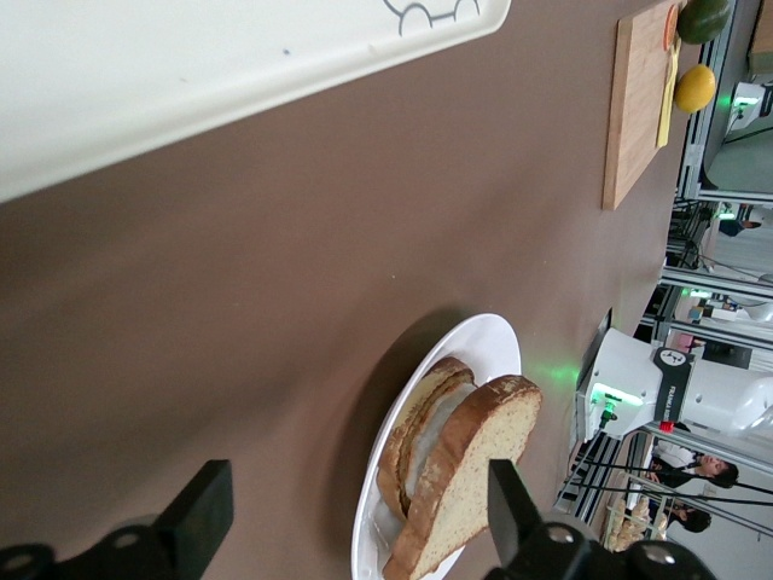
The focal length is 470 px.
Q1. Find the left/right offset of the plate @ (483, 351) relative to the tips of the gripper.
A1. 8.3 centimetres to the right

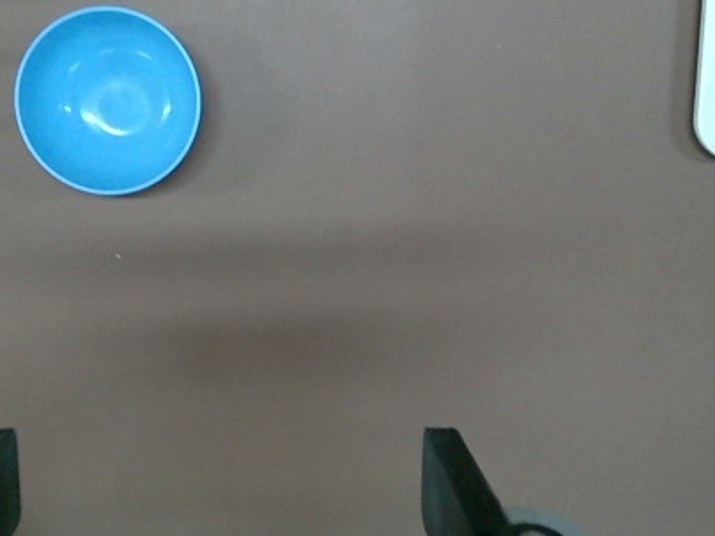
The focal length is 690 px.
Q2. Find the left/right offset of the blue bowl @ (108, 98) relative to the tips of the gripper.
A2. 11.4 centimetres to the left

